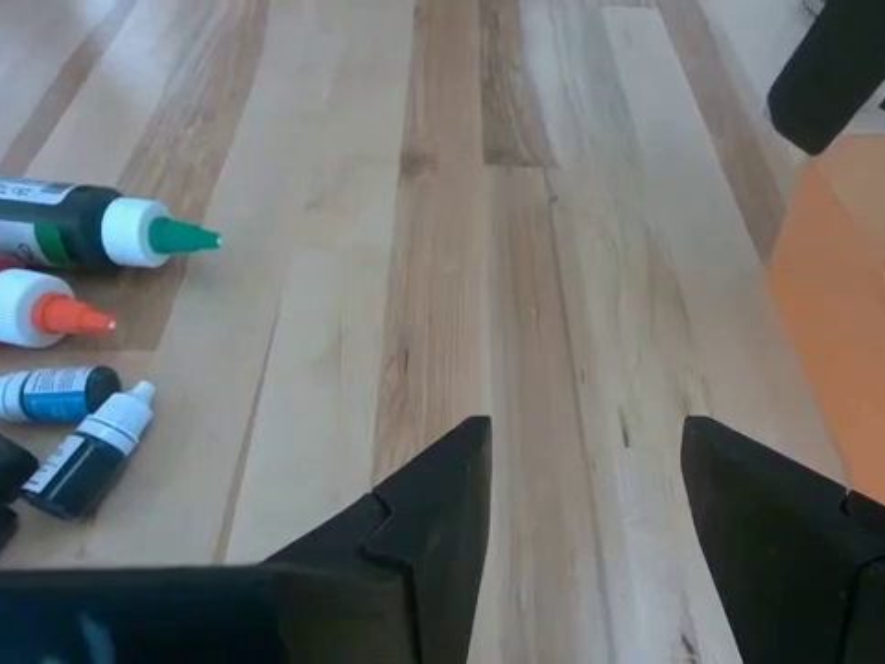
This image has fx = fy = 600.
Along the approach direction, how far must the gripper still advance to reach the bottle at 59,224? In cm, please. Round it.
13 centimeters
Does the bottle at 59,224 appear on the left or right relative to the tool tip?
left
